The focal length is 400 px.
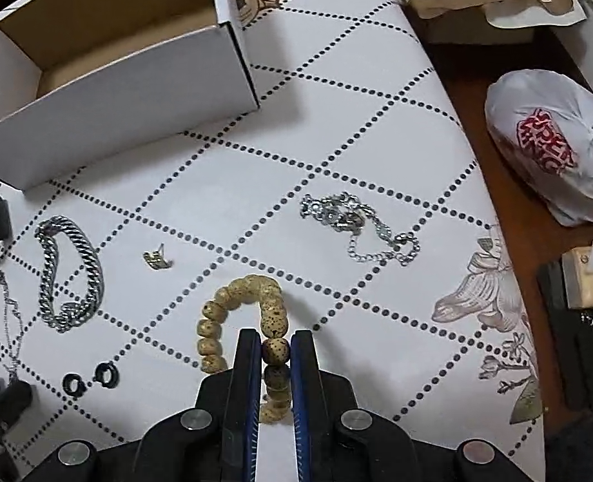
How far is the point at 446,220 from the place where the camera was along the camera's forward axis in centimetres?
18.8

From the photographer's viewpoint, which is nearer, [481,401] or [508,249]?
[481,401]

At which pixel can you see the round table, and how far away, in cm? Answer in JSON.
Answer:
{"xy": [341, 111], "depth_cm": 21.3}

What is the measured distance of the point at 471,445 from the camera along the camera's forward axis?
0.231ft

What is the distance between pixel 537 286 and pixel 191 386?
0.61 meters

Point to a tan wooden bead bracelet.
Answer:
[218, 314]

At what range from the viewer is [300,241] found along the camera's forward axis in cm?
19.5

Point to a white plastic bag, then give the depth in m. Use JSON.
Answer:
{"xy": [554, 143], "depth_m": 0.464}

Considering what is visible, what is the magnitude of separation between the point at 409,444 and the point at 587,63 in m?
0.82

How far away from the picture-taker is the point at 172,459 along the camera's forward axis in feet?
0.22

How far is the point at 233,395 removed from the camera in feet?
0.29

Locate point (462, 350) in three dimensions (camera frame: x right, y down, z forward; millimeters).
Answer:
(78, 51, 170)

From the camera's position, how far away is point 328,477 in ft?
0.23

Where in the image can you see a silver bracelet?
(354, 220)

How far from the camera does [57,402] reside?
186 mm

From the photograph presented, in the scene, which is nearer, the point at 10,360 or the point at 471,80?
the point at 10,360

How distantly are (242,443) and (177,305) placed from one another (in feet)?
0.42

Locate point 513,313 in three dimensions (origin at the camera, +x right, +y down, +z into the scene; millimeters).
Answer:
(107, 35, 172)

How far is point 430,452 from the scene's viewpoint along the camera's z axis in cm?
7.4

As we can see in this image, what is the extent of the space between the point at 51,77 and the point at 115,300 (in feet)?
0.66

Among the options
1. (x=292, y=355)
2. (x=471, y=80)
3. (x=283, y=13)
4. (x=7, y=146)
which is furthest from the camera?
(x=471, y=80)
